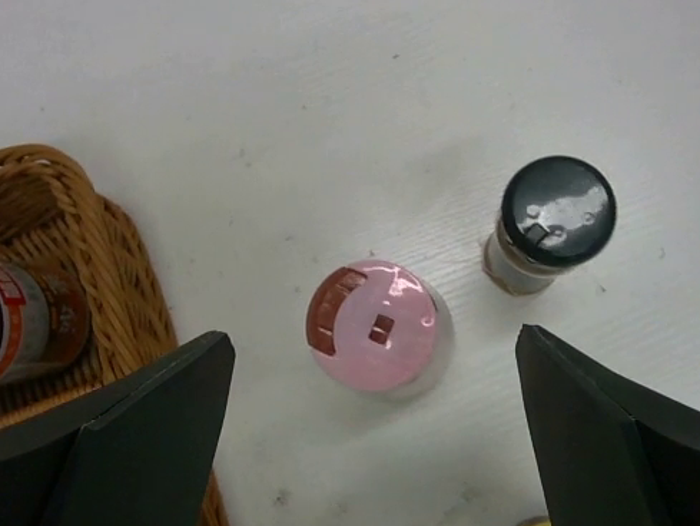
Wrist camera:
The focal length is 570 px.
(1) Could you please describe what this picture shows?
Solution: A gripper's two dark fingers are seen above a pale surface with a pink-topped container, a black-topped container and a wicker basket holding a jar or bottle.
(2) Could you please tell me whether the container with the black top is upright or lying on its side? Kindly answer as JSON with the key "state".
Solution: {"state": "upright"}
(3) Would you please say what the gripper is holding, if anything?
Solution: Nothing at the moment
(4) Pixel (x=663, y=373): less than 20 inches from camera? Answer yes or no.
Solution: Yes
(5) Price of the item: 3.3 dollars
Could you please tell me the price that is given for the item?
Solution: The price given for the item is 3.3 dollars.
(6) What's the depth of pixel (x=544, y=290) in this frame (inches)? Digits only.
Solution: 11.5
(7) So which is further, the black lid seen at (x=550, y=221) or pixel (x=98, y=505)?
Solution: black lid seen at (x=550, y=221)
(8) Could you check which is nearer to the camera, the pink-capped shaker seen at (x=375, y=326) or pixel (x=80, y=112)?
Solution: pink-capped shaker seen at (x=375, y=326)
